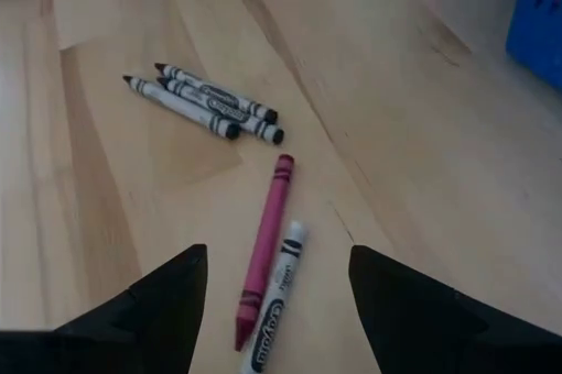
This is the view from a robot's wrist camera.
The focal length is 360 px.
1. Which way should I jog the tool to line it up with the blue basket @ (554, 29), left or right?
right
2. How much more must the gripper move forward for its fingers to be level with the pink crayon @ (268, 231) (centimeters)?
approx. 5.1 cm
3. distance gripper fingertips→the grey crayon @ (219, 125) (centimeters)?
approx. 10.6 cm
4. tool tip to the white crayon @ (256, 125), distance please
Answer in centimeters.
approx. 9.9 cm
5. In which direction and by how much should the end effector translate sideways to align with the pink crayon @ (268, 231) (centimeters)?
left 0.2 cm
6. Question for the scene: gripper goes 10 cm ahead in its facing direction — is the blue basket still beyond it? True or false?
false
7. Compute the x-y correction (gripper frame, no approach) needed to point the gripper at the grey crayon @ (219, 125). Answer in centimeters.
left 2.7 cm and up 2.8 cm
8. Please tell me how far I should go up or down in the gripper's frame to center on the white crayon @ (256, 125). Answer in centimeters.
up 2.8 cm
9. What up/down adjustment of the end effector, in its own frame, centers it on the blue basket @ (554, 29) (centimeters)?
up 7.3 cm
